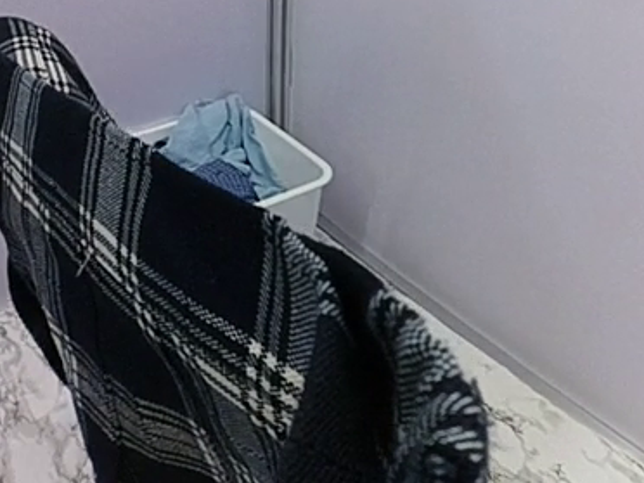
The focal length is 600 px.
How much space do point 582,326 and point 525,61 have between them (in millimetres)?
315

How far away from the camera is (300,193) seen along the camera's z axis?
77.0cm

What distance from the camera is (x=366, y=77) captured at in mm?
809

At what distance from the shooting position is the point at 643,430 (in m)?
0.62

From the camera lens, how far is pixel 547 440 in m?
0.65

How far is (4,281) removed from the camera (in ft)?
2.75

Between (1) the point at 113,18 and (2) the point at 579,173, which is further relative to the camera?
(1) the point at 113,18

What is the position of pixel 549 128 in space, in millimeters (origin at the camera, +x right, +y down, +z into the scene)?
(243, -118, 597)

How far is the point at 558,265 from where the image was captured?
653 millimetres

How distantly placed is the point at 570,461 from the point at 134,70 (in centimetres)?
79.1

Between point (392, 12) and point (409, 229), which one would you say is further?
point (409, 229)

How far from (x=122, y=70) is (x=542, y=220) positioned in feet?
2.02

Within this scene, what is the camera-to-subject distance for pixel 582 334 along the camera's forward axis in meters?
0.66

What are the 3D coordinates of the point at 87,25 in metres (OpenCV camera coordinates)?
(-0.331, -0.289, 0.747)

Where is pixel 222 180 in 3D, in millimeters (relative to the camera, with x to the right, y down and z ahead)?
(-142, -85, 842)

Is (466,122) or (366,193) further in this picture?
(366,193)

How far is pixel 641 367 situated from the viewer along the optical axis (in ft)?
1.97

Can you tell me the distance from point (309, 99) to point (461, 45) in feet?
1.13

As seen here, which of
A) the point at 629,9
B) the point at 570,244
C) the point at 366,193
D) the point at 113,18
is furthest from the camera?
the point at 366,193

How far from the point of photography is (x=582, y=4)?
507 millimetres

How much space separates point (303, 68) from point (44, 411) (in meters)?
0.63

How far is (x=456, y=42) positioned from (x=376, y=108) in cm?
18.3

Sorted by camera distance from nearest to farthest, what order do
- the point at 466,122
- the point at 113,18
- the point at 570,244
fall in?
the point at 570,244
the point at 466,122
the point at 113,18
